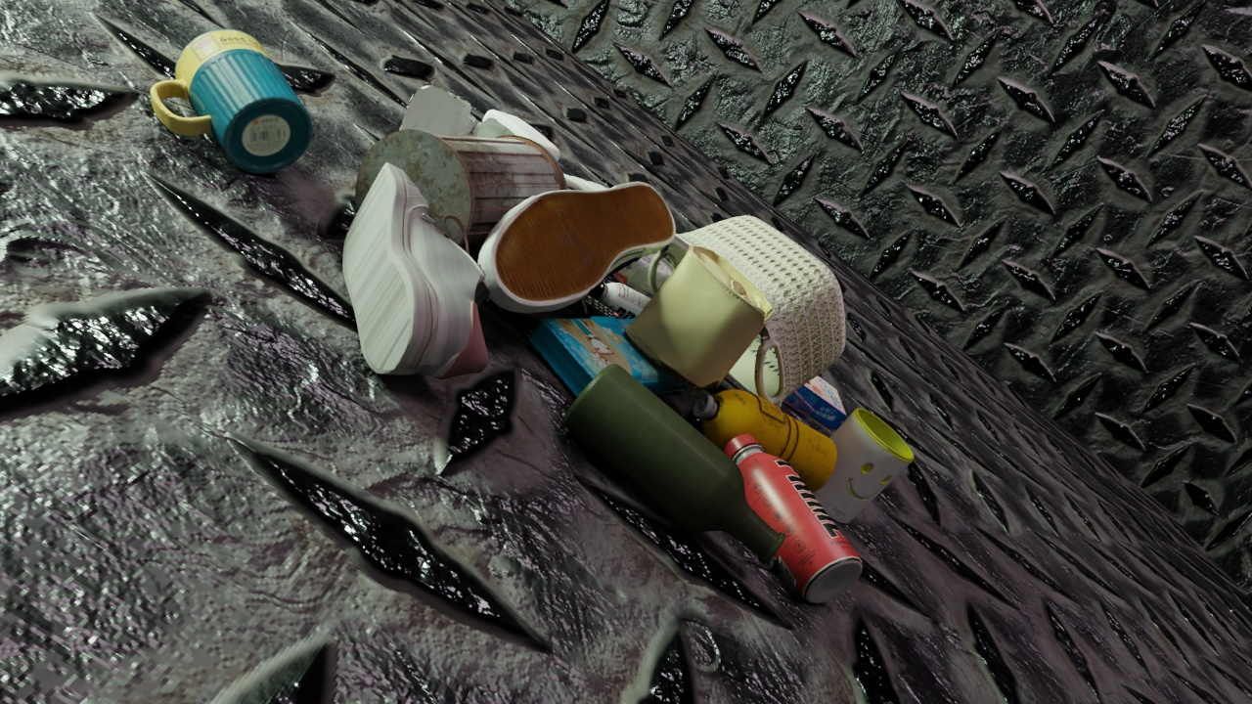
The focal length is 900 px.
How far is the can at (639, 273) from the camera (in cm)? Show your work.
Edges: (632, 288), (666, 258)
Actual span across the line of sight ≈ 6.3 cm
Span in the image = √((666 − 632)² + (288 − 258)²) = 45 px
Depth = focal length × actual span ÷ span in the image = 900 × 6.3 ÷ 45 = 126.0 cm
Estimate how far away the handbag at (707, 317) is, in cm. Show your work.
Edges: (736, 269), (658, 364)
Actual span across the line of sight ≈ 12.7 cm
Span in the image = √((736 − 658)² + (364 − 269)²) = 123 px
Depth = focal length × actual span ÷ span in the image = 900 × 12.7 ÷ 123 = 92.9 cm
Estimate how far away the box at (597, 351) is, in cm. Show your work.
Edges: (529, 337), (684, 388)
Actual span across the line of sight ≈ 17.0 cm
Span in the image = √((684 − 529)² + (388 − 337)²) = 163 px
Depth = focal length × actual span ÷ span in the image = 900 × 17.0 ÷ 163 = 93.9 cm
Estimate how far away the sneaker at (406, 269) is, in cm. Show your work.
Edges: (387, 163), (399, 376)
Actual span across the line of sight ≈ 17.2 cm
Span in the image = √((399 − 387)² + (376 − 163)²) = 213 px
Depth = focal length × actual span ÷ span in the image = 900 × 17.2 ÷ 213 = 72.7 cm
